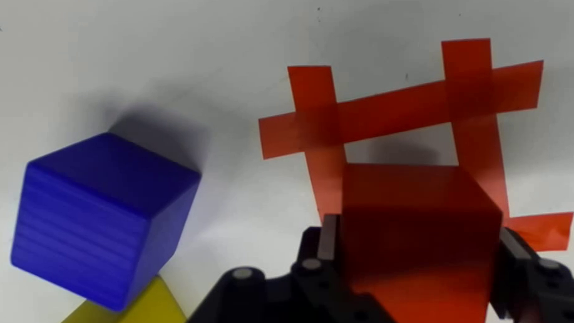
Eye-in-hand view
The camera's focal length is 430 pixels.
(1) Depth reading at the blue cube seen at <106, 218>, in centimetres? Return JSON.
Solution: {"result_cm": 16.6}
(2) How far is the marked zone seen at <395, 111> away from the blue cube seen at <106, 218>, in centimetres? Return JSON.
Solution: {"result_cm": 12.2}
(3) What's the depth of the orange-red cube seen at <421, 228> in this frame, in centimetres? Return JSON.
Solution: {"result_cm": 13.3}
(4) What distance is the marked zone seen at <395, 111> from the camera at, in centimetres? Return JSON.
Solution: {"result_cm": 18.0}
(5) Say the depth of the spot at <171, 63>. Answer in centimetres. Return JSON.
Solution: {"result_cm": 19.6}
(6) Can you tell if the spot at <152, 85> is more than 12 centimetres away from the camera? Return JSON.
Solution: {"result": true}
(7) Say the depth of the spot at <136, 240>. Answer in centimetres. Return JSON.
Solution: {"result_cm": 16.6}
